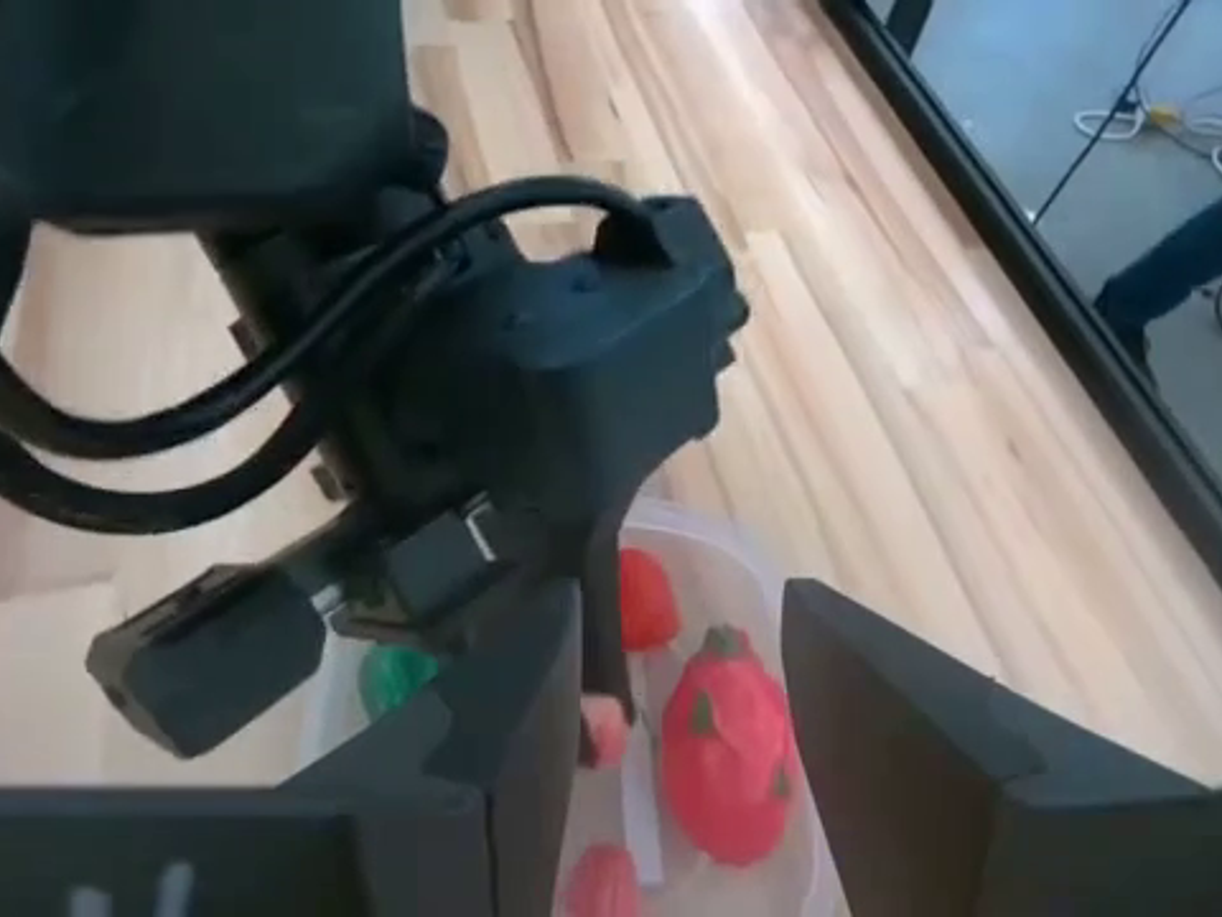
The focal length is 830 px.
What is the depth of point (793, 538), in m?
0.37
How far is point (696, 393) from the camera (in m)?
0.17
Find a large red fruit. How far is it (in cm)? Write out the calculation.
Position in the image: (731, 767)
Endpoints: (730, 627), (730, 864)
Span in pixels = 864 - 627 = 237 px
Actual span ≈ 7.7 cm
Depth = focal length × actual span / span in pixels = 830 × 7.7 / 237 = 27.0 cm
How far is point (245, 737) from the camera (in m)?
0.29
